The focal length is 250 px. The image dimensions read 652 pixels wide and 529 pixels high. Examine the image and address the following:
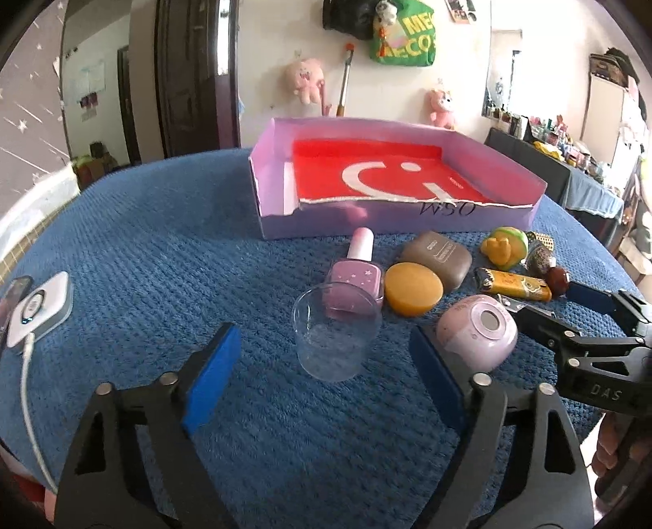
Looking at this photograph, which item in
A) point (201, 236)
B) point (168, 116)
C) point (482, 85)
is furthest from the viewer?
point (482, 85)

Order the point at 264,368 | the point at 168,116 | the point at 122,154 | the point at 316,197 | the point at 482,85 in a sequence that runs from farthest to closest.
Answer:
the point at 122,154 > the point at 482,85 > the point at 168,116 > the point at 316,197 > the point at 264,368

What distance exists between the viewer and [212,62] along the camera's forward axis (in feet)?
1.442

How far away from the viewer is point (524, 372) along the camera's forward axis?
0.338ft

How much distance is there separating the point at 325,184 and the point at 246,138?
1.089 m

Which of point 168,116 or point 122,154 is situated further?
point 122,154

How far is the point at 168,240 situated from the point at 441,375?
0.727 ft

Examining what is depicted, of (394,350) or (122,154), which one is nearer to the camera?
(394,350)

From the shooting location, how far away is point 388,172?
32.6 cm

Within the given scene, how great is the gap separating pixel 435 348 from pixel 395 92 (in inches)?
52.07

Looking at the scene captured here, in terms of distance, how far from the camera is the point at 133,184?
0.310m

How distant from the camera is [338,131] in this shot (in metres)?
0.338

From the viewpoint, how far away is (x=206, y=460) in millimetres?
73

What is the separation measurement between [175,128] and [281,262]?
39.35 inches

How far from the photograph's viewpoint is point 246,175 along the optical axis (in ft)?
0.992

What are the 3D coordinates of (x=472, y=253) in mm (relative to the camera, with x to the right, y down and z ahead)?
(129, -5, 192)

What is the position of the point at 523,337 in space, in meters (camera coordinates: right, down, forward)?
(0.133, 0.052, 0.123)

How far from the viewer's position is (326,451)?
0.083 metres

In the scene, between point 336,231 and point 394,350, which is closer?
point 394,350

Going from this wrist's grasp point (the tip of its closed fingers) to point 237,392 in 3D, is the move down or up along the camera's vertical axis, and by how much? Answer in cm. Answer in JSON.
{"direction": "down", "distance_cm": 2.8}

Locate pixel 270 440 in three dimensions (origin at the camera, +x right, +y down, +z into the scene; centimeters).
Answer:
(-2.3, 7.7, 8.5)

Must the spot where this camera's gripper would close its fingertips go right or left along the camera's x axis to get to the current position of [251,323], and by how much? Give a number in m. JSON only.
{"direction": "left", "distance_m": 0.040}

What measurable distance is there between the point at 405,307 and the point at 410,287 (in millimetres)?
13

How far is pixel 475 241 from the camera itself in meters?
0.207

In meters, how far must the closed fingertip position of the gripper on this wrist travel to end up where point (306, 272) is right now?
0.048

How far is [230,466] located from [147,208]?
282mm

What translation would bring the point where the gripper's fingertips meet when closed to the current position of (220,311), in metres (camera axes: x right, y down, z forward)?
(-0.061, -0.004, 0.008)
